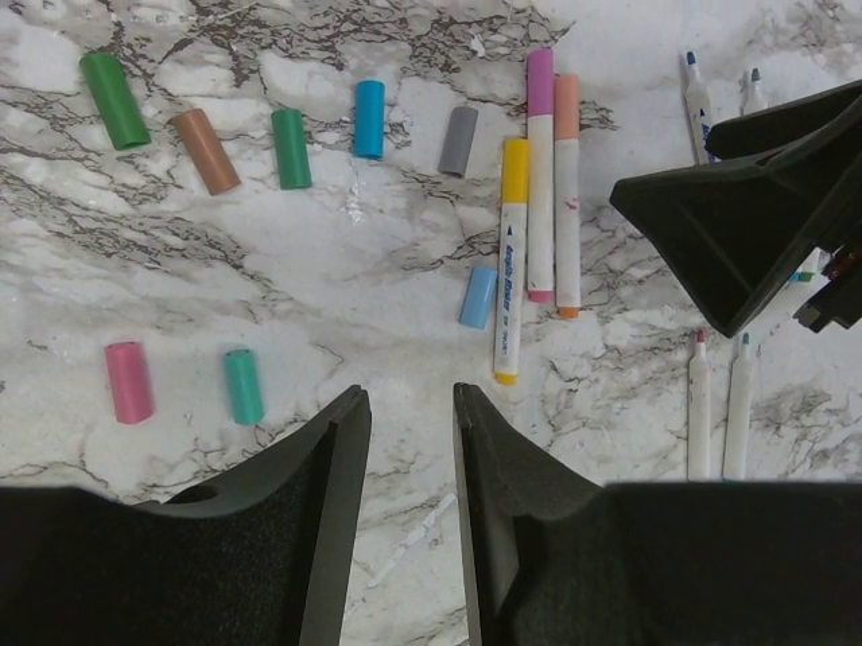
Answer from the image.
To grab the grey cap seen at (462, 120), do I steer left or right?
right

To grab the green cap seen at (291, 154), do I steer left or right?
left

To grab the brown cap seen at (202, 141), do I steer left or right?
left

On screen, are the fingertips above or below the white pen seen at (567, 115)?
below

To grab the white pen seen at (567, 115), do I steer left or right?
right

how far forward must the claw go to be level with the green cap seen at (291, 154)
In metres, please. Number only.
0.108

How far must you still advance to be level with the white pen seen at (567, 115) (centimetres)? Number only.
16.7

